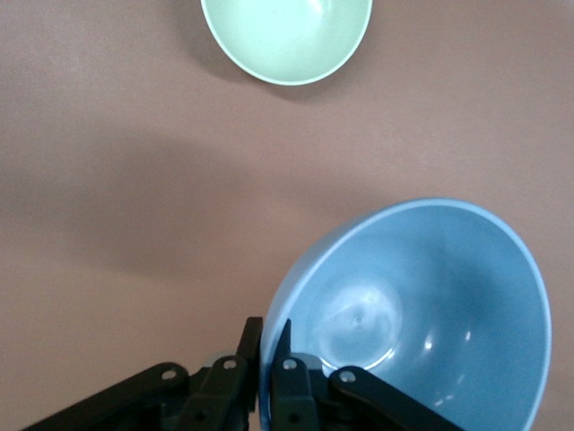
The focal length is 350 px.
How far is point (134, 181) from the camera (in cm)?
33.2
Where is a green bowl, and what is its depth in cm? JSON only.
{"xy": [288, 42], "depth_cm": 31.4}
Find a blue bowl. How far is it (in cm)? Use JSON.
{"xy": [423, 294], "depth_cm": 19.1}
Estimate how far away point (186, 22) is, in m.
0.305
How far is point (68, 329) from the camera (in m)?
0.359
